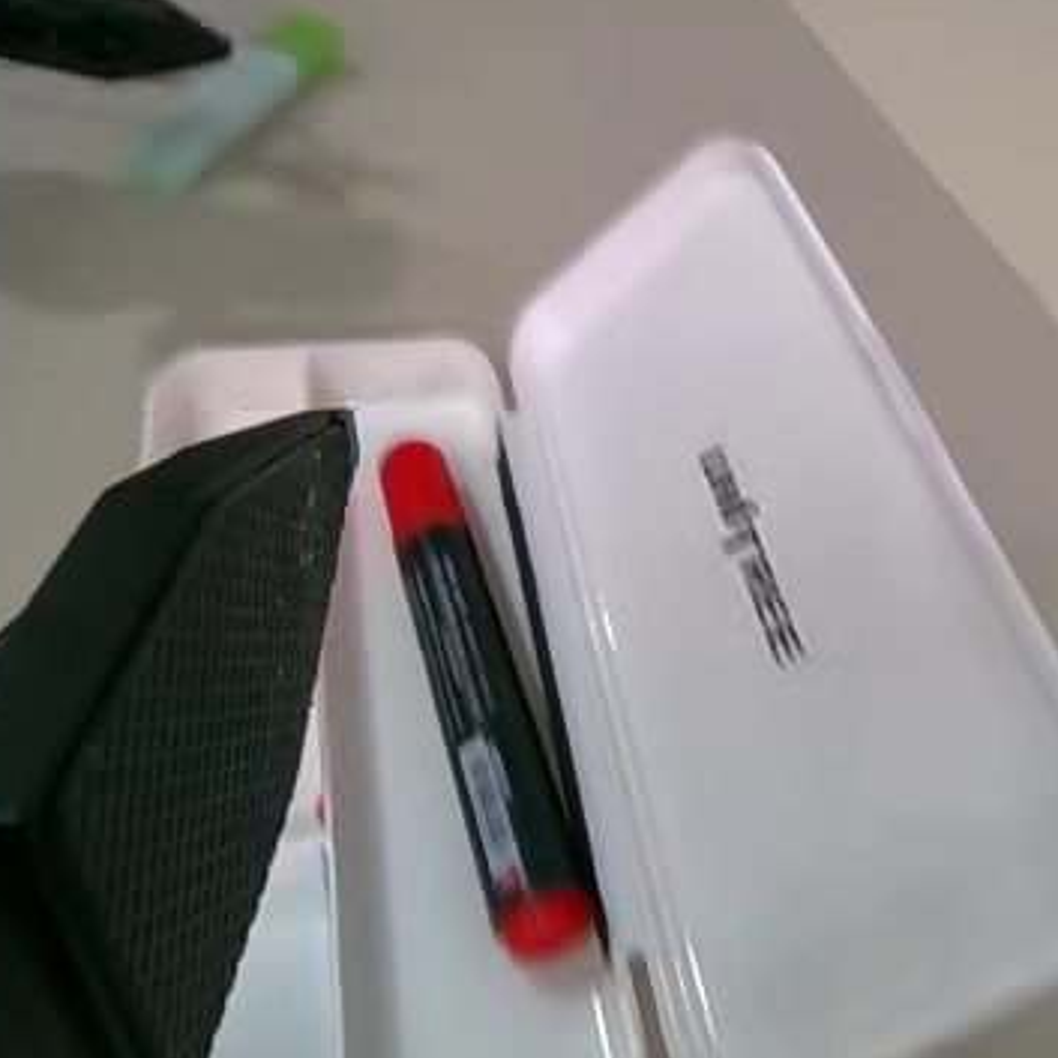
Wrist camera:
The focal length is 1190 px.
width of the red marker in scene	1.7 cm
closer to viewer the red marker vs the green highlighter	the red marker
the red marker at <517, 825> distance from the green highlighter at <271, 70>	33.1 cm
